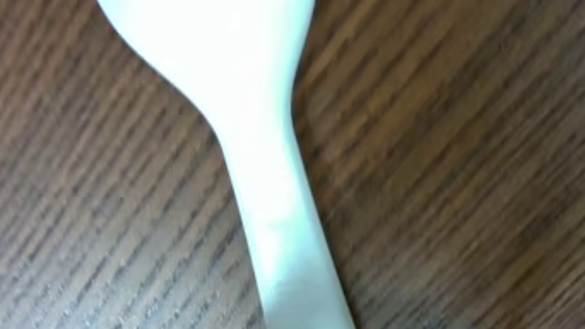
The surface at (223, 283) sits 4 in from the camera.
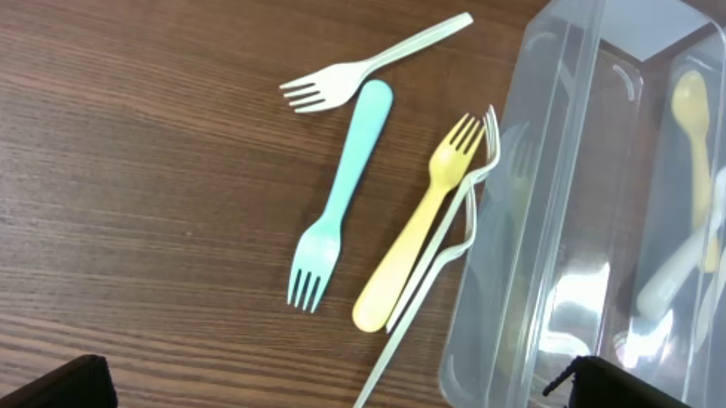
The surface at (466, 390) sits 12 in from the camera.
